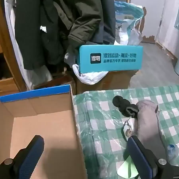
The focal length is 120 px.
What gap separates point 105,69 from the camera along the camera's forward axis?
60.0 centimetres

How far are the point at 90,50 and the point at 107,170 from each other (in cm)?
47.9

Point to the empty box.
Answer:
(46, 148)

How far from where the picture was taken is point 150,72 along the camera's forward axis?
1.17 meters

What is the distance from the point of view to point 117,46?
0.56 metres

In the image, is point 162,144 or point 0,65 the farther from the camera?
point 0,65

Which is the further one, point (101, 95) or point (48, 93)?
point (101, 95)

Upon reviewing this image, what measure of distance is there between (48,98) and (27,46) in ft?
1.13

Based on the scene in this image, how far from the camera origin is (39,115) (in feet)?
1.21

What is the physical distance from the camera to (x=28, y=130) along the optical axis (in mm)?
331

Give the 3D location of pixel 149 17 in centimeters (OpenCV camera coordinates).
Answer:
(86.4, -107.5, 139.6)

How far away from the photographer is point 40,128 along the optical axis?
0.34m

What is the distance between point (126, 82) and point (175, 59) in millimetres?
1293

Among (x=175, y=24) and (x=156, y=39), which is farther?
(x=156, y=39)

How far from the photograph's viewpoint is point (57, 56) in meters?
0.59

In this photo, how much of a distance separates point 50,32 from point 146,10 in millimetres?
1529

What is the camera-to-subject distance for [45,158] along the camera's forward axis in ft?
0.90

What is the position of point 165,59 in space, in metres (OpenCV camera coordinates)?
(1.039, -0.440, 1.414)
